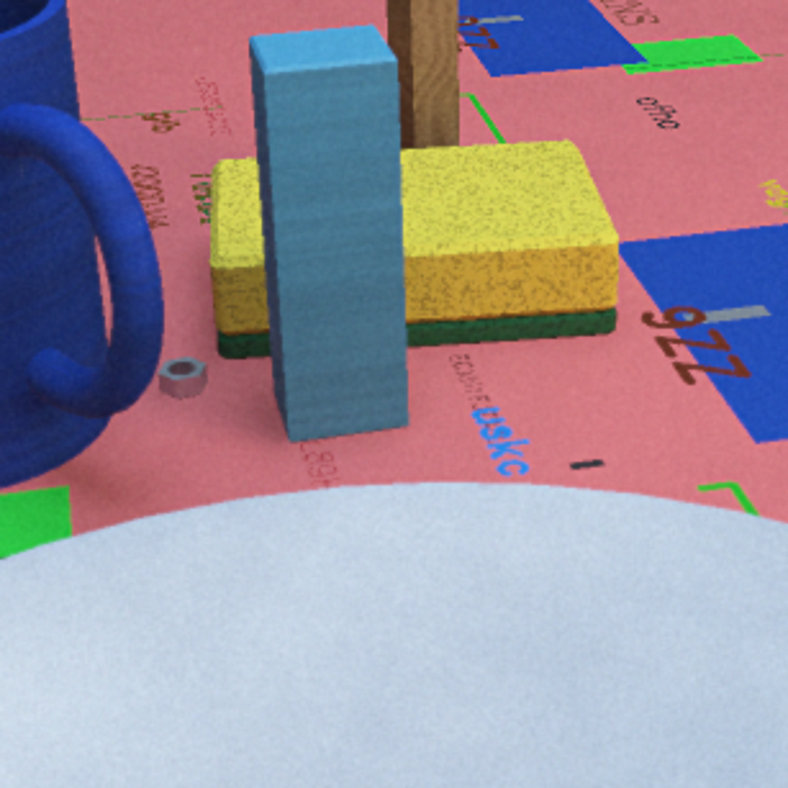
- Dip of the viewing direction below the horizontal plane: 30°
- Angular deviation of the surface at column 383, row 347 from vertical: 0°
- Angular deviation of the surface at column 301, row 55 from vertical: 88°
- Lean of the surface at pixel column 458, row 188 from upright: 90°
